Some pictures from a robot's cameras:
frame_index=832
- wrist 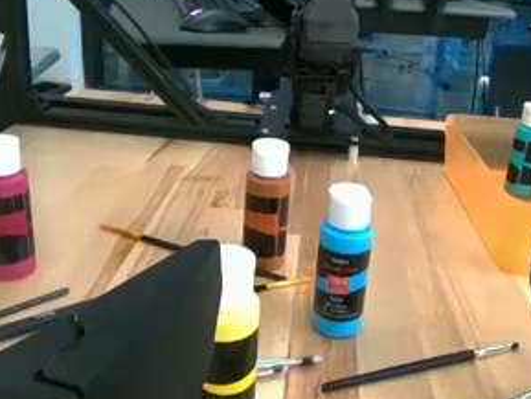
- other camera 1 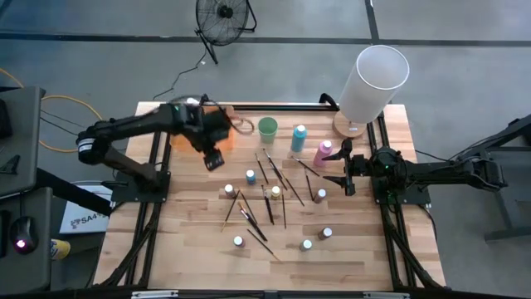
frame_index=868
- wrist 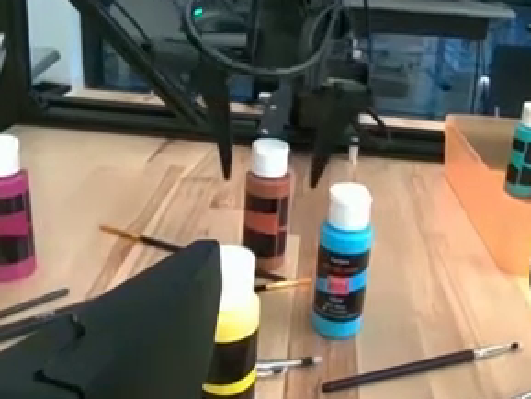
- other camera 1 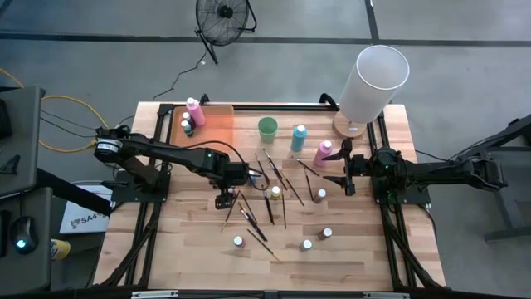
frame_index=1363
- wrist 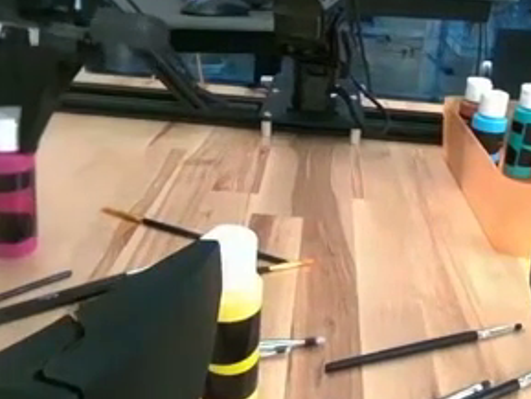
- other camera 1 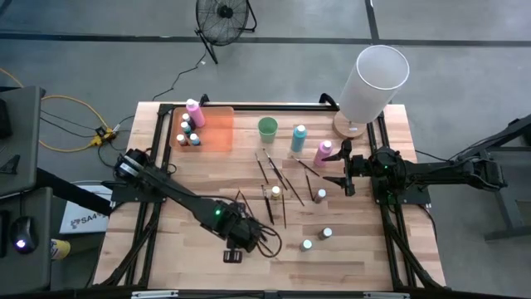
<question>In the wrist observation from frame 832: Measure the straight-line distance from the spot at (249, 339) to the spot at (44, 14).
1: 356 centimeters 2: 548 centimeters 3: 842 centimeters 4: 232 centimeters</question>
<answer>4</answer>
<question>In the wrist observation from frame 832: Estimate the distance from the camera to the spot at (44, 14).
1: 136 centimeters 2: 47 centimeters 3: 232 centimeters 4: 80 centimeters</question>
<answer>3</answer>
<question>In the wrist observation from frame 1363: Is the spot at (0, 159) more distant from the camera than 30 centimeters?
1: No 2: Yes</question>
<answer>2</answer>
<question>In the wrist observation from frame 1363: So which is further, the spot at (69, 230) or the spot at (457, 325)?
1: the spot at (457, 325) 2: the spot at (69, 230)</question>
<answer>2</answer>
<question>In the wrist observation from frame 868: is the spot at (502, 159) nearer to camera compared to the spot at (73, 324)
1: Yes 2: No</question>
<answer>2</answer>
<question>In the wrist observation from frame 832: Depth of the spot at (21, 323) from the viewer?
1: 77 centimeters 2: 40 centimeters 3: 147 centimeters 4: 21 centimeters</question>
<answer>2</answer>
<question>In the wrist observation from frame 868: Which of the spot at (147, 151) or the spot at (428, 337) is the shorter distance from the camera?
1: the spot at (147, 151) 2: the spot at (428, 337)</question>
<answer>2</answer>
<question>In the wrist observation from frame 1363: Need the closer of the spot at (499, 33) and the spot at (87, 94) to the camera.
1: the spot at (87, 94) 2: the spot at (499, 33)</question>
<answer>1</answer>
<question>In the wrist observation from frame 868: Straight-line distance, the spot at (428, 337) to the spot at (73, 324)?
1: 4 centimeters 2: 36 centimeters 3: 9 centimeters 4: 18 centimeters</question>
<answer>2</answer>
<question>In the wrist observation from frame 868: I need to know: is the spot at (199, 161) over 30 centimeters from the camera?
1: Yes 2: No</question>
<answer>1</answer>
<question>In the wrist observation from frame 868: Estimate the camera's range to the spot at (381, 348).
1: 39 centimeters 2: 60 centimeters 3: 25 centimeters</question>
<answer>1</answer>
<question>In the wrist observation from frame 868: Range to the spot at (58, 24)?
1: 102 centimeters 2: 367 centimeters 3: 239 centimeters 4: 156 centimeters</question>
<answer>3</answer>
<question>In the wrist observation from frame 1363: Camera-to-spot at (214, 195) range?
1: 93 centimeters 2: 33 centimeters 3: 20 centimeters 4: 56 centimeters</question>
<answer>4</answer>
